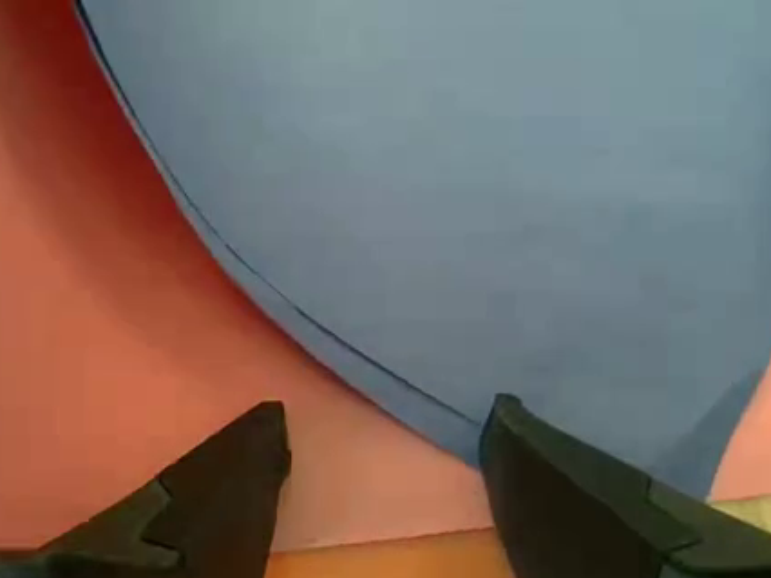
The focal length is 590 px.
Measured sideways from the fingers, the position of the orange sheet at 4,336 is 7 cm left.
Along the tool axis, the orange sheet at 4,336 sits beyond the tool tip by 1 cm.
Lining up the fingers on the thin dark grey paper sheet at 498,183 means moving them 2 cm right and 4 cm up.
